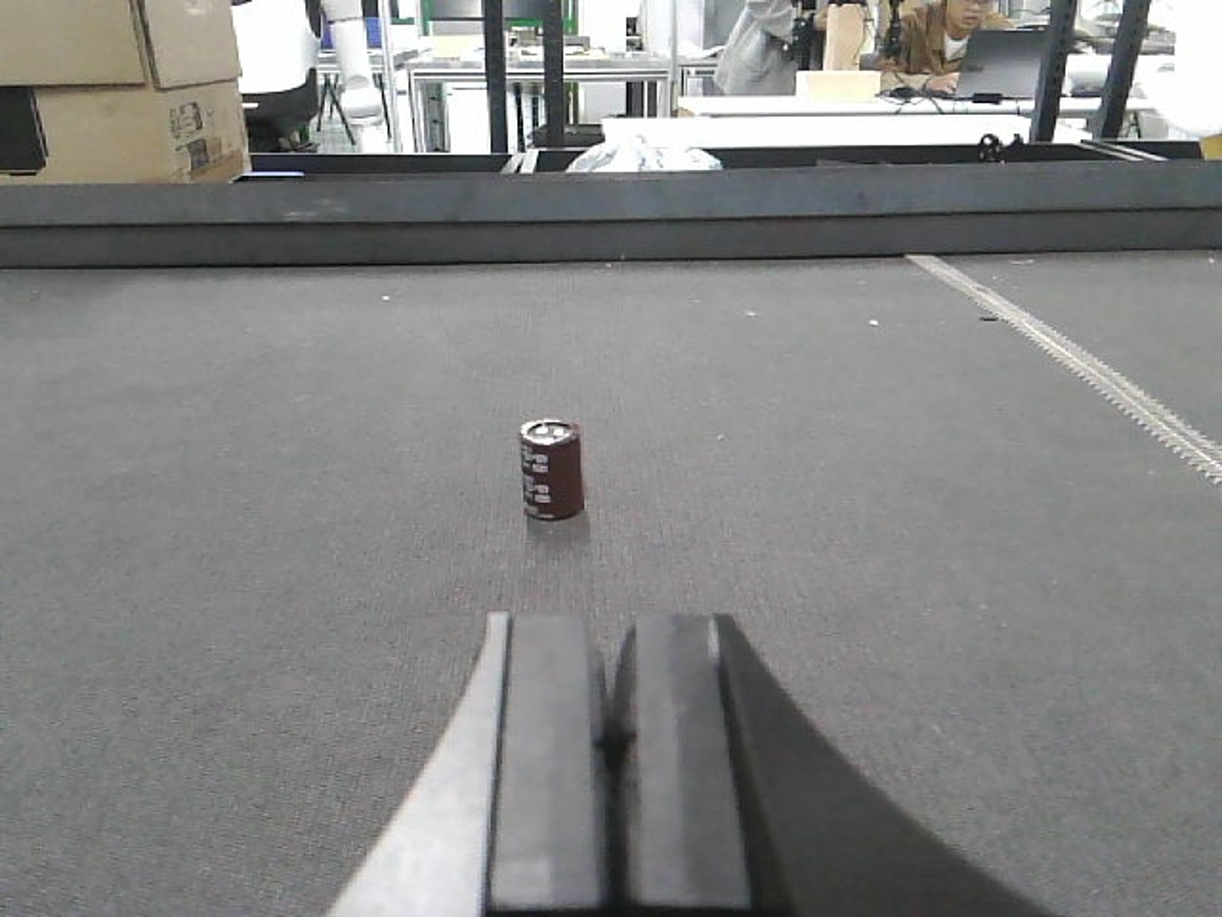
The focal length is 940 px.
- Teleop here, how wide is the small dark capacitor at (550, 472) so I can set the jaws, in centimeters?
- 2.8 cm.
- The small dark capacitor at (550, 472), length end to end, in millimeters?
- 49 mm.
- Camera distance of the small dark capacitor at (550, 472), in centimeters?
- 43.9 cm.
